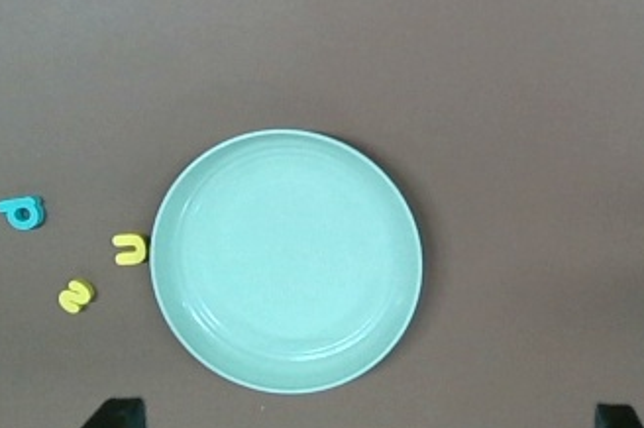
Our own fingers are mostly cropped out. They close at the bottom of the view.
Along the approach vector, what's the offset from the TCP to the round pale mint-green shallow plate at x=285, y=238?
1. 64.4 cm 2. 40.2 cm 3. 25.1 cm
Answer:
2.
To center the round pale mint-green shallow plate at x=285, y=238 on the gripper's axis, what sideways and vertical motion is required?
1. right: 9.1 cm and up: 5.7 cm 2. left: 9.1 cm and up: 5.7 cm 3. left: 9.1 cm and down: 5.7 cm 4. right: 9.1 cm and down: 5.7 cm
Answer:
3.
